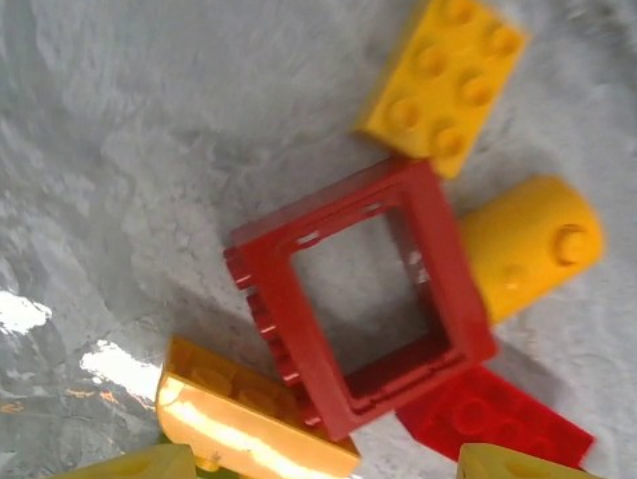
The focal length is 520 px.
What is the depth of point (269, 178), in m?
0.164
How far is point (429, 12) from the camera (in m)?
0.145
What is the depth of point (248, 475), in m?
0.148
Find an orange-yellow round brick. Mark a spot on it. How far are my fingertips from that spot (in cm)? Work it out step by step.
Where the fingertips would meet: pixel (325, 472), depth ~ 9.3 cm
Orange-yellow round brick: pixel (532, 242), depth ~ 15.6 cm
Forward = object depth - fingertip depth = 15.6 - 9.3 = 6.3 cm
Right of the fingertips ~ 6.3 cm
Down from the fingertips ~ -4.5 cm
Straight-line distance = sqrt(forward**2 + right**2 + down**2) = sqrt(6.3**2 + 6.3**2 + (-4.5)**2) = 10.0 cm
